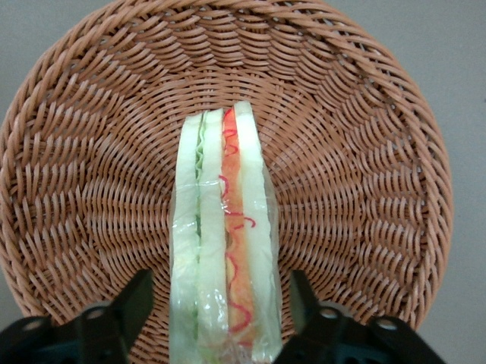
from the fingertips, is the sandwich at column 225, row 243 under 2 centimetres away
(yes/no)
No.

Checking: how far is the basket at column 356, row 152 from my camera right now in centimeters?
21.3 centimetres.

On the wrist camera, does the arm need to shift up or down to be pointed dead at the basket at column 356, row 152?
Up.

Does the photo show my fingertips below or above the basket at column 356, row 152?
Below.

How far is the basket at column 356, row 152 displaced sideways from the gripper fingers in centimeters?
Right 9.3 centimetres.

